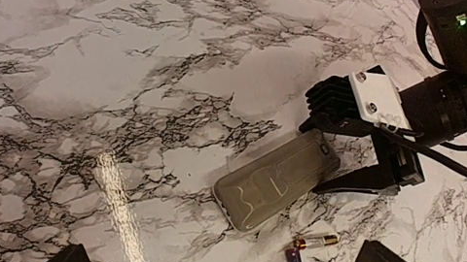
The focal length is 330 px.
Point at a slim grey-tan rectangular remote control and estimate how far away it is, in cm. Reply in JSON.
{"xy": [270, 181], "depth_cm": 27.3}
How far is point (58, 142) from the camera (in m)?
0.240
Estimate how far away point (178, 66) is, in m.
0.323
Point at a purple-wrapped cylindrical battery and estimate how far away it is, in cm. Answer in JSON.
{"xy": [293, 254], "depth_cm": 25.1}
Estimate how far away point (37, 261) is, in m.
0.188
